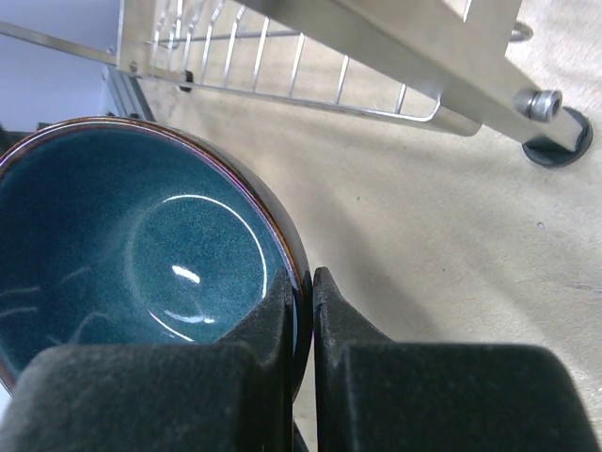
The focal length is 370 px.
Determine whether pixel (546, 322) is positioned at a distance of less than 0.3 metres from the camera. True or false?
True
Estimate depth: pixel (324, 124). In m, please. Number only.
0.254
What's the z-distance of pixel (399, 190) from the camera (m)? Number only.
0.209
How much distance separates the camera from pixel (492, 82) (m)? Number only.
0.083
Pixel (41, 221) to pixel (399, 190), how far (m)? Number only.
0.175
In terms of distance to the camera, which is greater: pixel (41, 221) or pixel (335, 210)?
pixel (335, 210)
